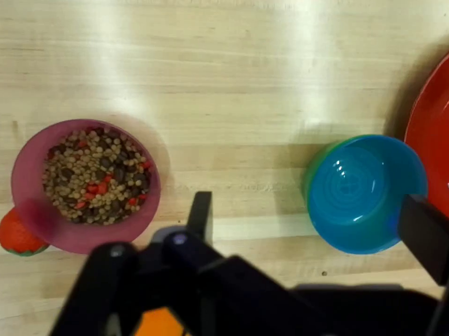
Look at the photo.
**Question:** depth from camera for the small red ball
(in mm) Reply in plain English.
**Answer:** Around 296 mm.

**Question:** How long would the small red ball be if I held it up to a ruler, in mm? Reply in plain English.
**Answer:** I make the small red ball about 41 mm.

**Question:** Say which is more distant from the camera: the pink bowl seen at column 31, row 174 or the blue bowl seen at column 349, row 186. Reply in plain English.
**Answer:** The blue bowl, it's more distant.

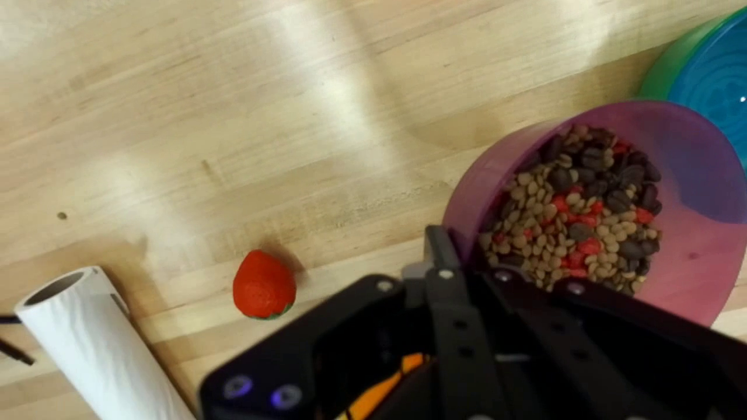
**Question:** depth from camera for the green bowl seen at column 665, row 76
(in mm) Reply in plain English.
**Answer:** Around 226 mm.

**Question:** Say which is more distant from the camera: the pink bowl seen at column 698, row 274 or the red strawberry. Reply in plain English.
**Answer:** The red strawberry, it's more distant.

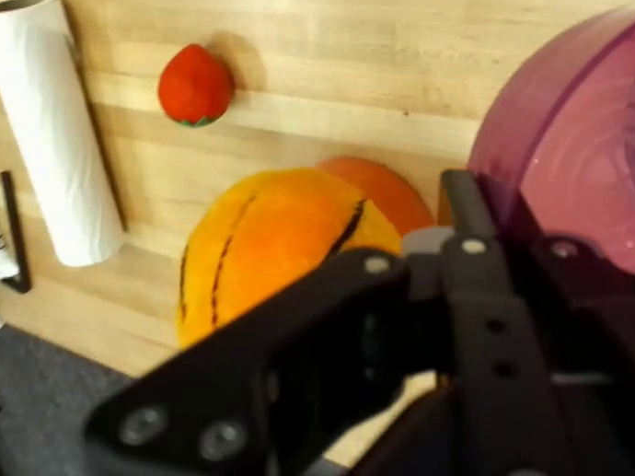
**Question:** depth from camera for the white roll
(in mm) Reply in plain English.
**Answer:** Around 484 mm.

